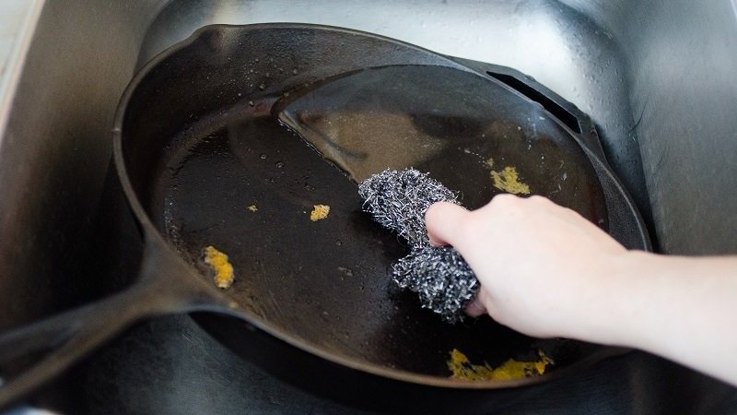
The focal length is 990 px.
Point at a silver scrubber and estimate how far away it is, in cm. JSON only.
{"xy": [423, 259], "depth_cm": 54.4}
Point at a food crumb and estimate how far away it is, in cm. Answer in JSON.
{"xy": [497, 373], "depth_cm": 53.7}
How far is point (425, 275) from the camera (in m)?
0.539
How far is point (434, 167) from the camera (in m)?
0.620
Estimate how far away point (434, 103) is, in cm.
65.0
